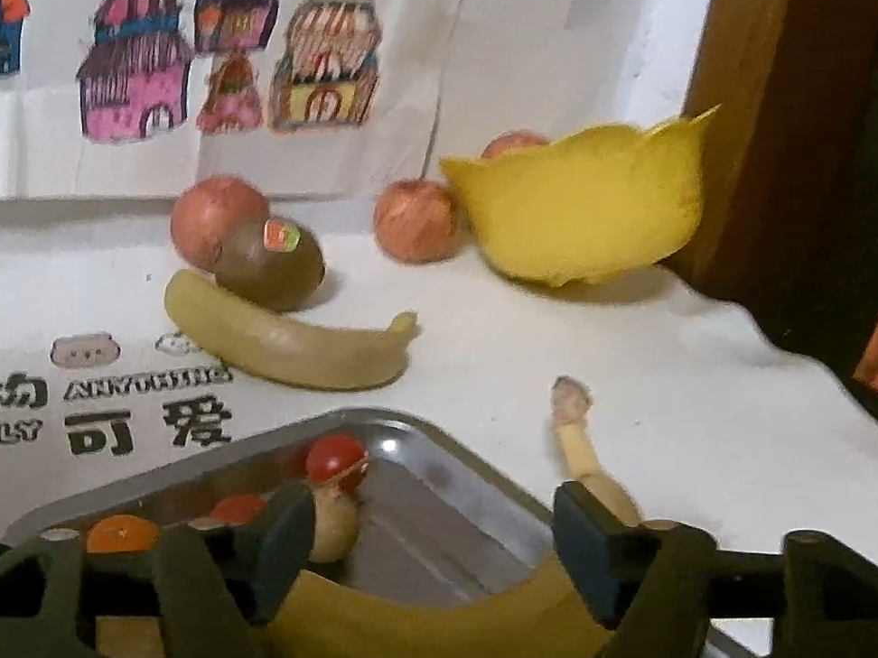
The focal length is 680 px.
- Please tell me the depth of the small round brown fruit at (273, 264) as seen from the camera. Answer in a sentence.
- That's 0.376 m.
- What length does the yellow bowl have? Tell me briefly.
- Estimated 0.166 m.
- How long would a straight line from the banana at (283, 349) to the yellow bowl at (589, 207) be? Tell me briefly.
- Somewhere around 0.213 m.
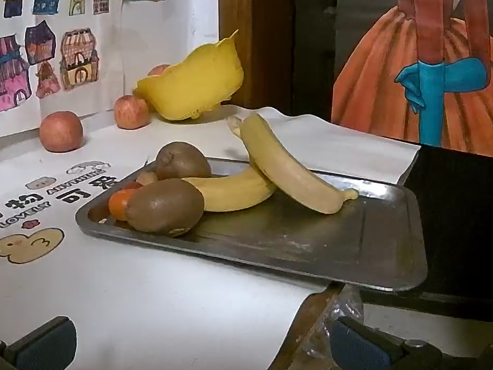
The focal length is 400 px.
- Please tell me the depth of the kiwi at (167, 207) as seen from the camera. Answer in a sentence.
- That's 0.309 m.
- How long would a straight line from the metal tray at (372, 243) to the yellow bowl at (194, 86) be? Tell me briefly.
- Somewhere around 0.416 m.
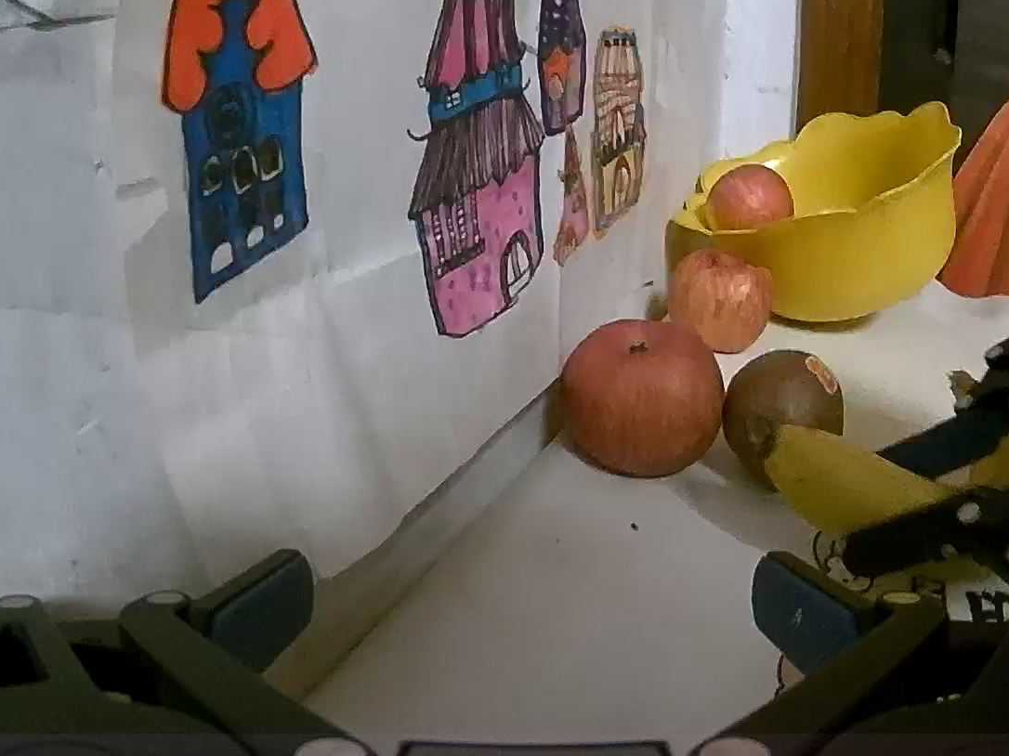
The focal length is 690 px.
- Please tell me the depth of the red apple at (643, 388) as seen from the camera. Answer in a sentence.
- That's 0.264 m.
- How long would a straight line from the red apple at (643, 388) to the kiwi at (787, 384) be? Tell me briefly.
- Somewhere around 0.058 m.
